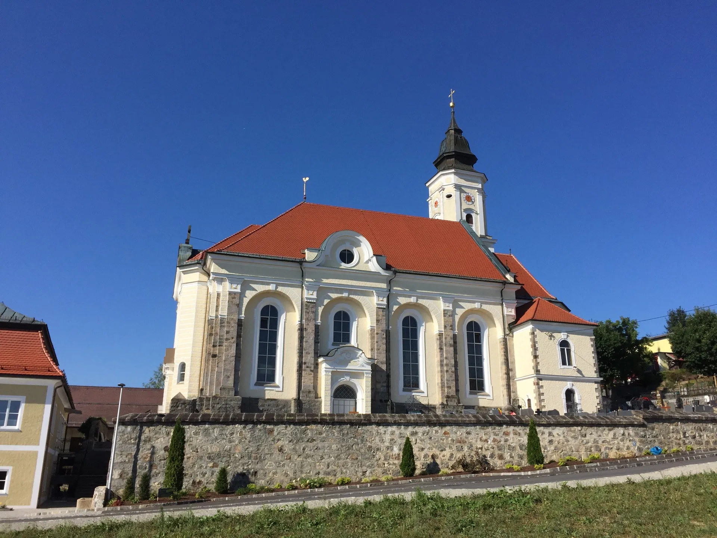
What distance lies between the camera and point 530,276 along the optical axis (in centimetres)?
4222

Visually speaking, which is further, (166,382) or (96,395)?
(96,395)

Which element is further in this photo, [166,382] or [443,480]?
[166,382]

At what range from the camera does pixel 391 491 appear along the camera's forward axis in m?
19.3

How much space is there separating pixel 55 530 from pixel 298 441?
960cm

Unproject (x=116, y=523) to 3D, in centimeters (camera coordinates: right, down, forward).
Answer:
(-599, 631, 1464)

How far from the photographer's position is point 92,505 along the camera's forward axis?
1998 cm

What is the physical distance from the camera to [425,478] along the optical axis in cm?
2250

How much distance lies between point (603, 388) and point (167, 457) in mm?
44078

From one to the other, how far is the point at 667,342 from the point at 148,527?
63861 mm

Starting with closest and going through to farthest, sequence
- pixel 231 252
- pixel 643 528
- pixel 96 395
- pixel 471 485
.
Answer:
pixel 643 528, pixel 471 485, pixel 231 252, pixel 96 395

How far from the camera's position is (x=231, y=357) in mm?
30250

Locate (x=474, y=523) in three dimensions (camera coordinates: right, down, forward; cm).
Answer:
(256, 559, 1298)

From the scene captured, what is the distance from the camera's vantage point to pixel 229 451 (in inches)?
861

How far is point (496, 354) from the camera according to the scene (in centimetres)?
3622

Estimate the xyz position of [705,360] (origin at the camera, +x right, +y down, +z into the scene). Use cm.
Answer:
(2911, 767, 4959)

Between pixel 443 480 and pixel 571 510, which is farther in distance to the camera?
pixel 443 480

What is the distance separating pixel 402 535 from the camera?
1219 cm

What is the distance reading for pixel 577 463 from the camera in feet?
79.2

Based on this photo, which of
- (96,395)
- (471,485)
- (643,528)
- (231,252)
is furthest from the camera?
(96,395)

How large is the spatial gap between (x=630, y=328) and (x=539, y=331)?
77.9ft

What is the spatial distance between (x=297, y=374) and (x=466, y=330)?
11237mm

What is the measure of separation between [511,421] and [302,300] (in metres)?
13.2
